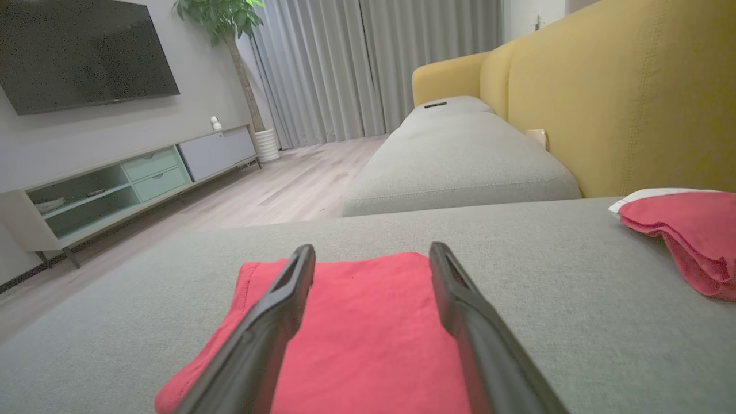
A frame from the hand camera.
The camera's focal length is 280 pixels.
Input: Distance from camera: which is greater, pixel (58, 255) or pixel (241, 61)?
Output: pixel (241, 61)
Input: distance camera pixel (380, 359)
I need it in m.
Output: 0.19
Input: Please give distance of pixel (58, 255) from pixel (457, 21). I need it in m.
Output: 4.07
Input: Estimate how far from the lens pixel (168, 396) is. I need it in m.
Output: 0.18
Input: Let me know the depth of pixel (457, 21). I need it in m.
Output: 3.07
